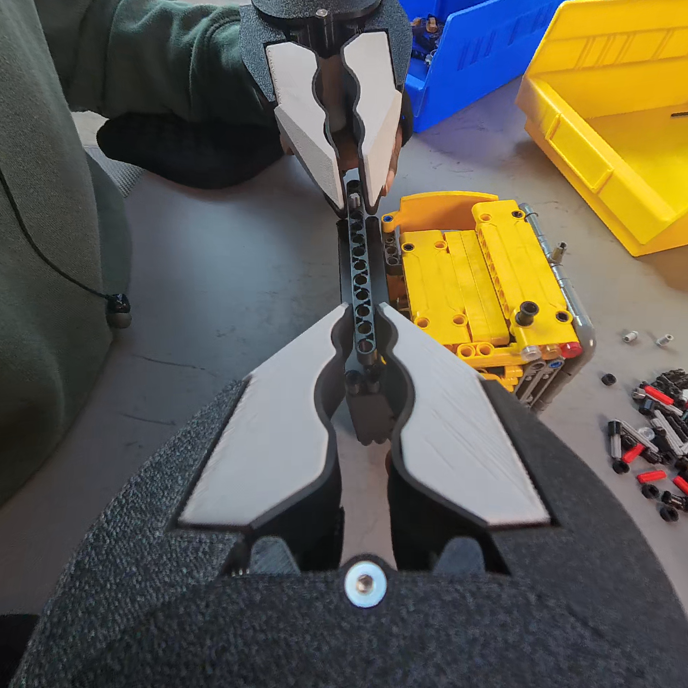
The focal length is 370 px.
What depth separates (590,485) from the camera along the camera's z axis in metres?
0.07

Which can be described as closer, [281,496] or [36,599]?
[281,496]

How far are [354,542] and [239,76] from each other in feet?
1.10

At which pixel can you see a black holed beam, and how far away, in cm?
[362,283], 15.3 cm

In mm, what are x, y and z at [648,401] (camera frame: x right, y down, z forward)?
(196, 36, 223)

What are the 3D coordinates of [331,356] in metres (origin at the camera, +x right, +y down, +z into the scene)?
(-0.003, 0.003, 0.104)

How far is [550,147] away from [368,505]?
364 millimetres

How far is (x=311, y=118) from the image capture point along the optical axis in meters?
0.18

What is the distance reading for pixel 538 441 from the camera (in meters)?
0.08

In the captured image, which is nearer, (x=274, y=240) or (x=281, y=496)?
(x=281, y=496)

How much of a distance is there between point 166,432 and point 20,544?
7.7 cm

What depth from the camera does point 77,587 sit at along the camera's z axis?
2.28 inches

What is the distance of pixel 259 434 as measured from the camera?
81 mm

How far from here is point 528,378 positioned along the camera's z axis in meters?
0.16

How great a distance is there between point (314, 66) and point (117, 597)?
227 millimetres

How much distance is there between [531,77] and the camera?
335 mm

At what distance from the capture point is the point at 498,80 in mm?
423

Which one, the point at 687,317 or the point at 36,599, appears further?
the point at 687,317
